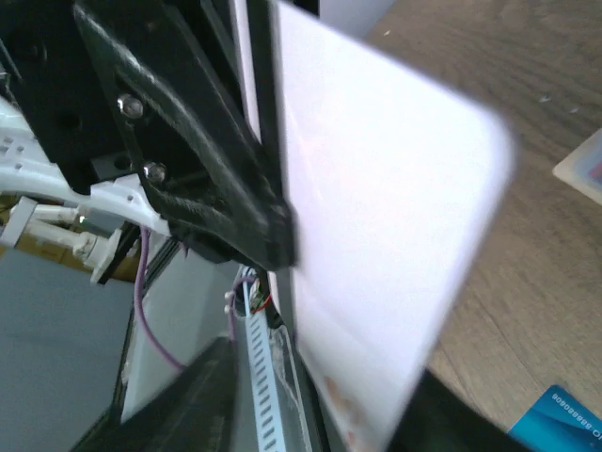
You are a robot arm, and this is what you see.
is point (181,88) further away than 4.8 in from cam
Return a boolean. False
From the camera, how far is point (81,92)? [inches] 4.3 in
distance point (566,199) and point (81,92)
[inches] 10.7 in
